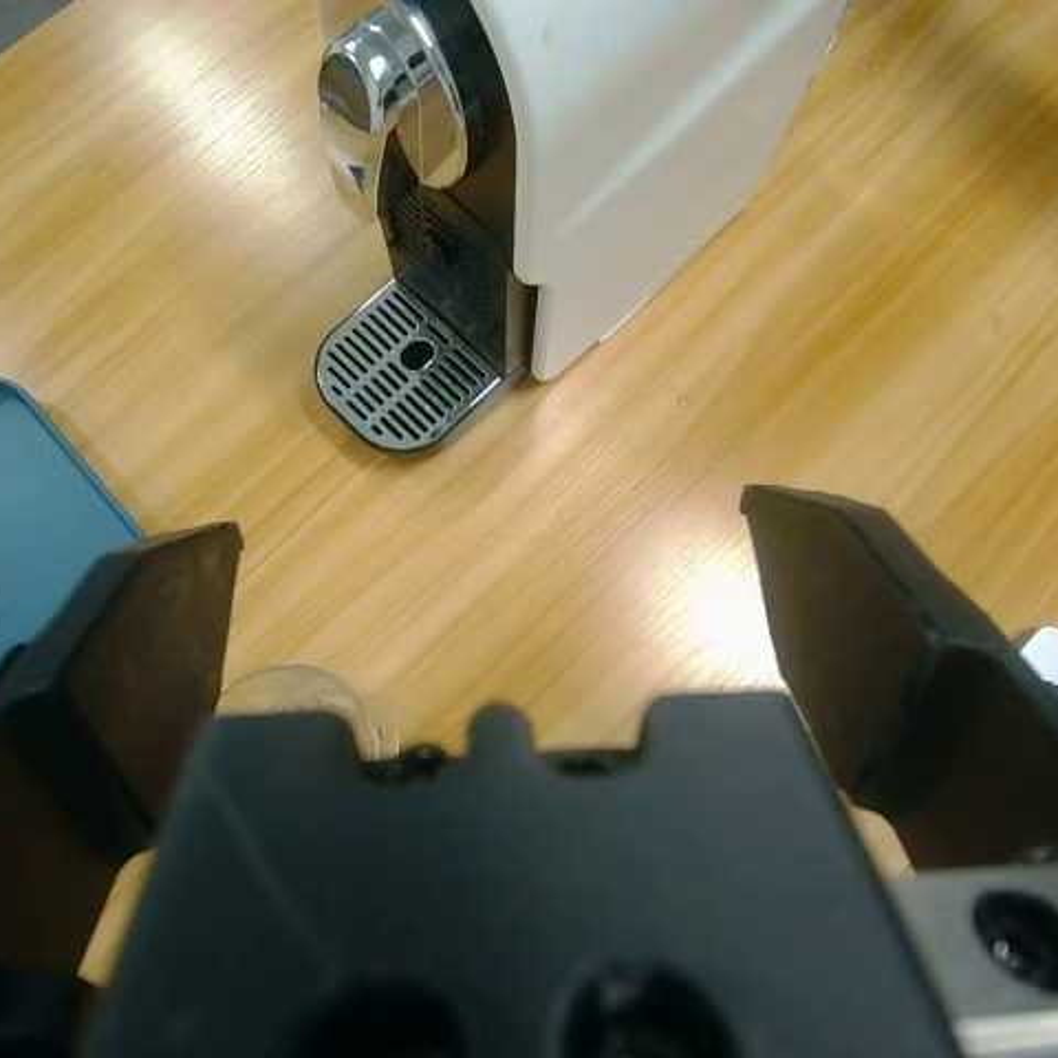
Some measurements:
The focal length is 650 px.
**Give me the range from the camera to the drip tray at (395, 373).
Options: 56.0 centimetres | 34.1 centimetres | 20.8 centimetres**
34.1 centimetres

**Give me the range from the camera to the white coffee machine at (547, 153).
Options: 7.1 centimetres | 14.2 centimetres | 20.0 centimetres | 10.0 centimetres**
20.0 centimetres

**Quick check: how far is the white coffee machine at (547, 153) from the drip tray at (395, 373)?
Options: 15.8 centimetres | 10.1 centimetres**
15.8 centimetres

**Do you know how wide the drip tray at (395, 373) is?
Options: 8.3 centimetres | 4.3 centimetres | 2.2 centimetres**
8.3 centimetres

